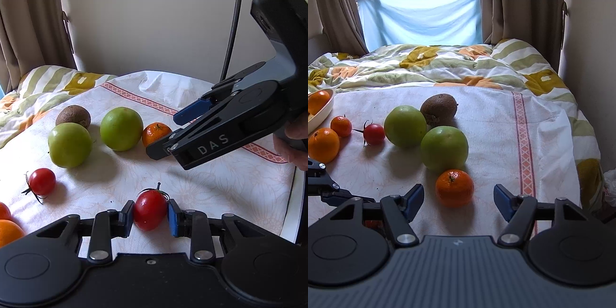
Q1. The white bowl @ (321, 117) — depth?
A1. Approximately 270 mm.

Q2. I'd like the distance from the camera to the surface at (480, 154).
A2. Approximately 219 mm.

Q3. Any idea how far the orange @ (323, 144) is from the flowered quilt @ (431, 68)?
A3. Approximately 724 mm.

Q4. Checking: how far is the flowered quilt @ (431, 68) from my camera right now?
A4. Approximately 790 mm.

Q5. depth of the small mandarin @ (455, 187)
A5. Approximately 157 mm.

